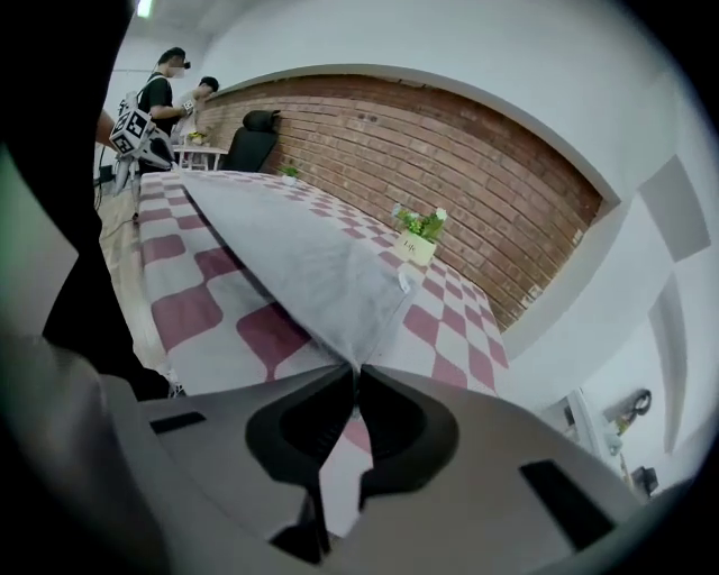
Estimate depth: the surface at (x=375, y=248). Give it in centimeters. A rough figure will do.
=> about 47 cm
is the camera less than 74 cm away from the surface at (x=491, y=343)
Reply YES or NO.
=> YES
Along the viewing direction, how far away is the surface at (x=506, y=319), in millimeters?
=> about 647 mm
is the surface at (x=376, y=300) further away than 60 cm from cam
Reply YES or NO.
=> NO
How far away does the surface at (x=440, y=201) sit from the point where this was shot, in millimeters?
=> about 639 mm
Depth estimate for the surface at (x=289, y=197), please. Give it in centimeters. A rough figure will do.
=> about 55 cm
